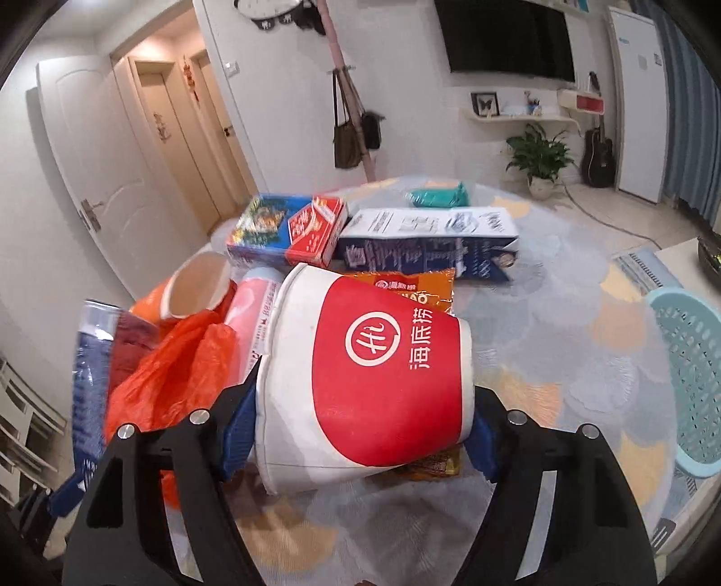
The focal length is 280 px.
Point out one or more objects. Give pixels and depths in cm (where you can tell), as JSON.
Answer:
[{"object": "light blue plastic basket", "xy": [690, 383]}, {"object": "orange snack packet", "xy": [415, 289], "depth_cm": 14.4}, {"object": "patterned cloth", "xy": [563, 325], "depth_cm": 14.8}, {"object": "teal packet", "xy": [437, 196], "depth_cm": 22.1}]

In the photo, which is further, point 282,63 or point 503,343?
point 282,63

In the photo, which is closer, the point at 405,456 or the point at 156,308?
the point at 405,456

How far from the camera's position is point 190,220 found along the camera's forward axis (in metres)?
1.944

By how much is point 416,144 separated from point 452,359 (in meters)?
1.731

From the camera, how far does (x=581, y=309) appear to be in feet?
0.493

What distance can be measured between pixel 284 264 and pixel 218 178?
10.579 ft

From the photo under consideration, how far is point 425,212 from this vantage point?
21.3 cm

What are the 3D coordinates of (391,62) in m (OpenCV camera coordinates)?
(0.172, -1.305, 1.168)

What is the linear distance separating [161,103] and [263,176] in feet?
6.044

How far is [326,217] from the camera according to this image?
202 millimetres

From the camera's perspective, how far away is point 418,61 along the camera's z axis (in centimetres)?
116.5

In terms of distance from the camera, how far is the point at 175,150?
6.848ft

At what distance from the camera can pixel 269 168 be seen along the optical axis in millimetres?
1539

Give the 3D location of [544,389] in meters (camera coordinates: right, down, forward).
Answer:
(0.104, 0.055, 0.126)

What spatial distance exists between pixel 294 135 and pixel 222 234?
1.469 m

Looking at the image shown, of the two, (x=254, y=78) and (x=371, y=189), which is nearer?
(x=371, y=189)

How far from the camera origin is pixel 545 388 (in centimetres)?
12.6
